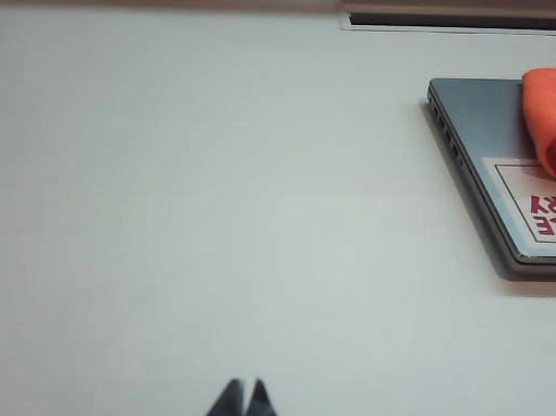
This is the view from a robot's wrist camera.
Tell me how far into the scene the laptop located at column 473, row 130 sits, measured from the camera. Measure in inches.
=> 14.5 inches
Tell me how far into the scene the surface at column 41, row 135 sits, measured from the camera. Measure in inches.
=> 15.5 inches
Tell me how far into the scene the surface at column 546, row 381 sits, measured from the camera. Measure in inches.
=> 9.0 inches
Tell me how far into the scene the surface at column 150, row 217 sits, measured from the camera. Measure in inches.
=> 12.5 inches
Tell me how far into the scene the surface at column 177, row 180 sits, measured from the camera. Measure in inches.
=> 13.8 inches
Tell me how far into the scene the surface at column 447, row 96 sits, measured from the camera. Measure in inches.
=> 16.2 inches
